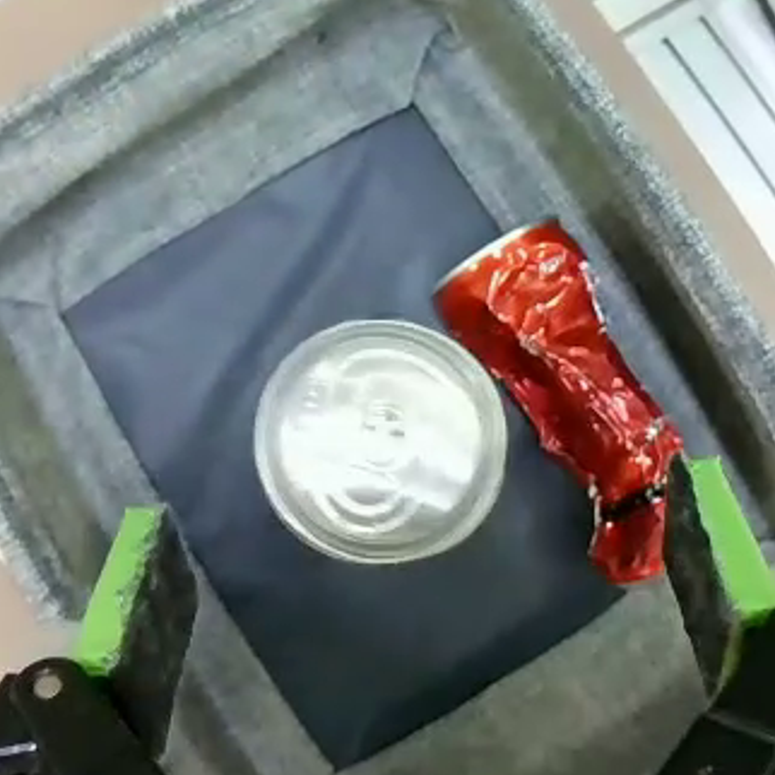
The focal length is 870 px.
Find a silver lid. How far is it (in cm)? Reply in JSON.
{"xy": [379, 441], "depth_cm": 18.7}
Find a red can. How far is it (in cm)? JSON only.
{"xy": [516, 304], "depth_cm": 27.2}
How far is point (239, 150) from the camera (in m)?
0.32
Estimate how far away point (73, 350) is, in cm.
31.6
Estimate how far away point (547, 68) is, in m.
0.27
